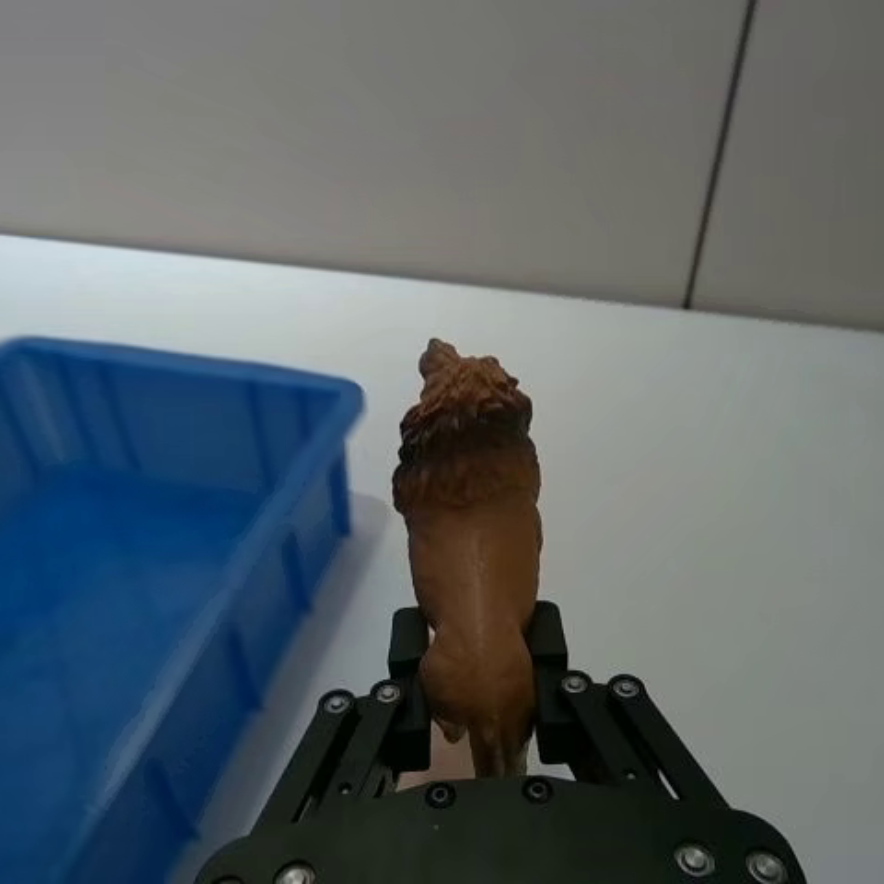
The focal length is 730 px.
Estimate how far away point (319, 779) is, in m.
0.130
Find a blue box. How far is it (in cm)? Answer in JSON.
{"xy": [166, 361], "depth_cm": 32.9}
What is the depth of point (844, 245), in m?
0.483
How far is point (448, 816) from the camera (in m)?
0.109
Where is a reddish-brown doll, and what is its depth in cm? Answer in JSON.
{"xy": [468, 525], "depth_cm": 15.9}
